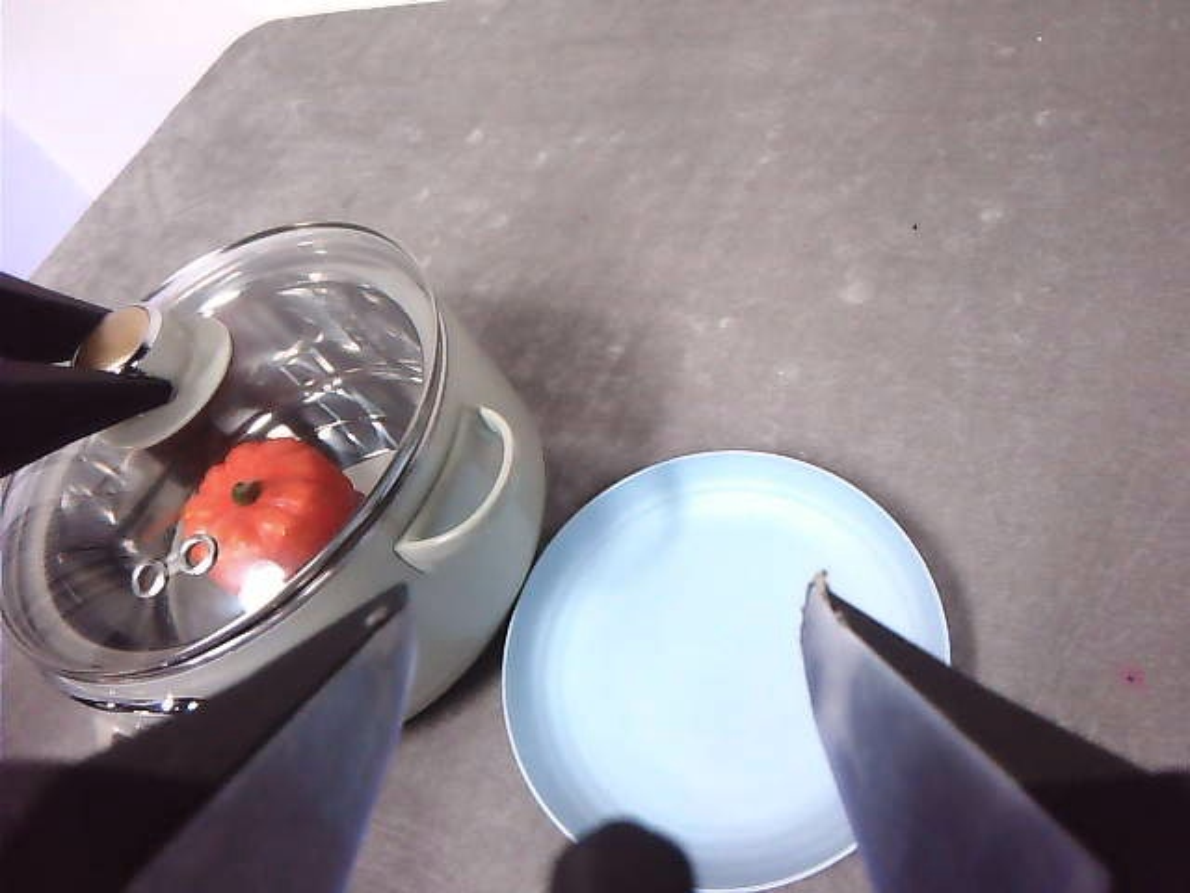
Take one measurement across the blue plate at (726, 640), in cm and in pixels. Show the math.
Physical span ~ 17.8 cm
Edge pixels: (638, 819), (815, 467)
Span in pixels = sqrt((815 - 638)**2 + (819 - 467)**2) = 394 px
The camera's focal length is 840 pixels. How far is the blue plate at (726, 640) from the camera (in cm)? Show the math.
Depth = focal length * physical span / span in pixels = 840 * 17.8 / 394 = 37.9 cm
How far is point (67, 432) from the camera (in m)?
0.313
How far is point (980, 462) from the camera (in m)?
0.401
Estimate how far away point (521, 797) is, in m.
0.389
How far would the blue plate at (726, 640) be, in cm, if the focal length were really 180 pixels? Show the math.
Depth = focal length * physical span / span in pixels = 180 * 17.8 / 394 = 8.1 cm
